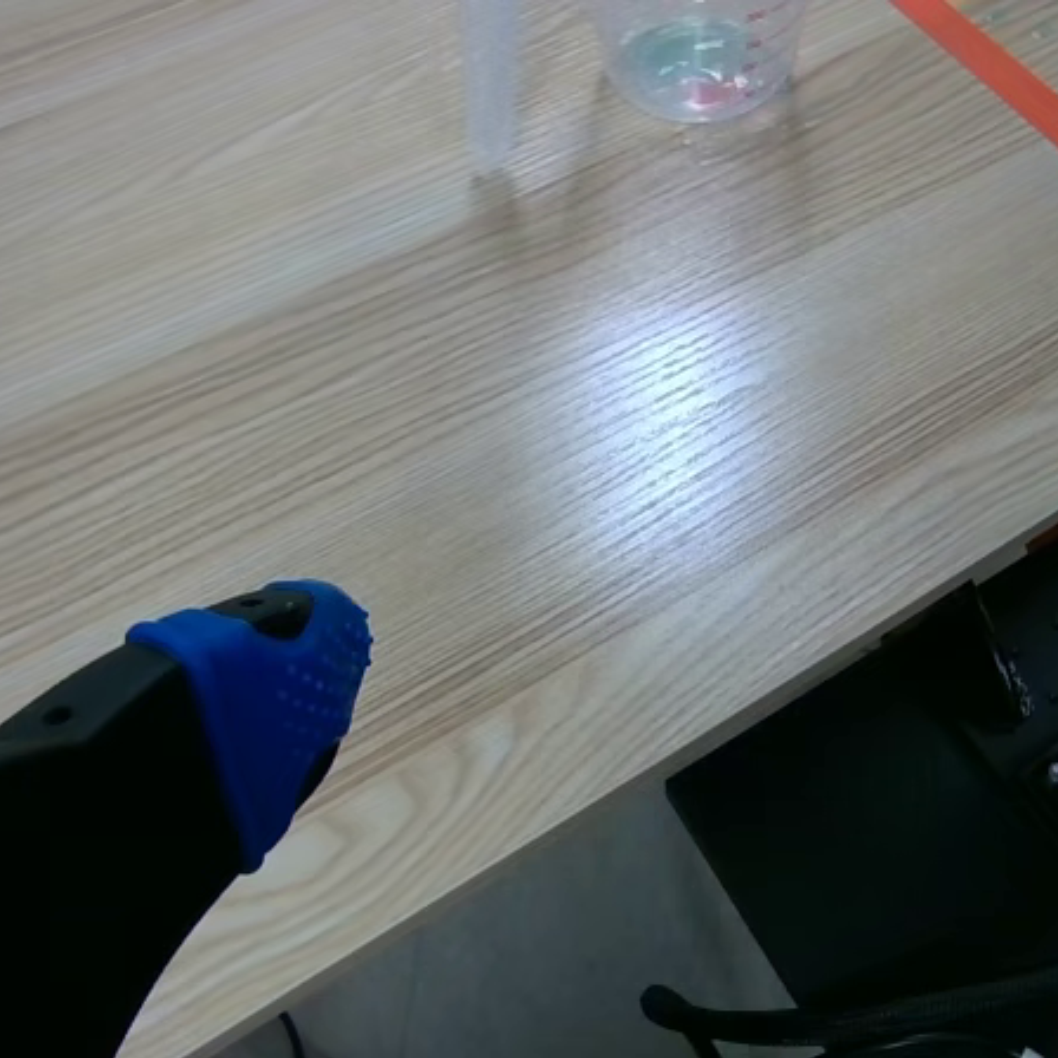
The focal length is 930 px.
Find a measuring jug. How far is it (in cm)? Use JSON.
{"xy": [693, 60], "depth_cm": 32.6}
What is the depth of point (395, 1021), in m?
0.875
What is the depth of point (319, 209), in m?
0.333
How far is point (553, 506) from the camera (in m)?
0.282
